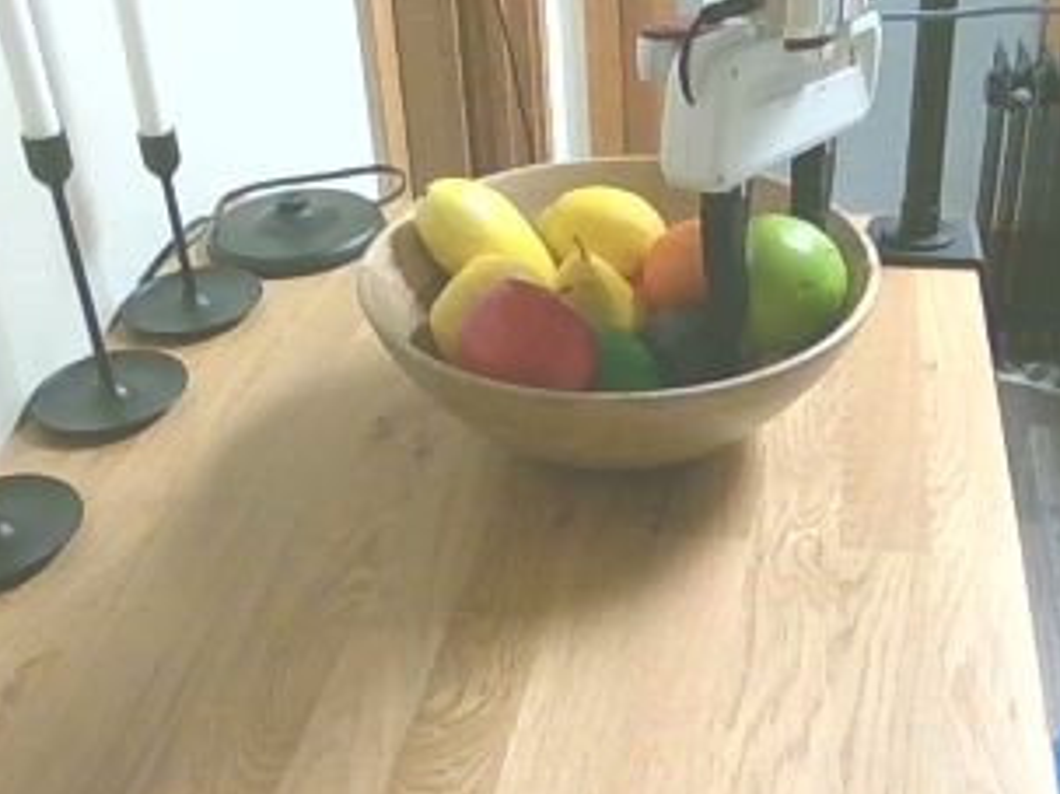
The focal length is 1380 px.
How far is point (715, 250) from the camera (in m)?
0.78
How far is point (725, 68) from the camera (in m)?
0.70
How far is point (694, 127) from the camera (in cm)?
71.0
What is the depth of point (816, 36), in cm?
74.8
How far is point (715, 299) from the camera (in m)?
0.80
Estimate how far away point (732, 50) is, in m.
0.70
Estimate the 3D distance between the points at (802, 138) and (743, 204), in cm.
6.1
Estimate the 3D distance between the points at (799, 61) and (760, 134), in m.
0.06
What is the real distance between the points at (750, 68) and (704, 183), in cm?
6.4
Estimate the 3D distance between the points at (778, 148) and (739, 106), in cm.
5.6
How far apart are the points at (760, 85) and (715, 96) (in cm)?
4.8
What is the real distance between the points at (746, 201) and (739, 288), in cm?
5.2
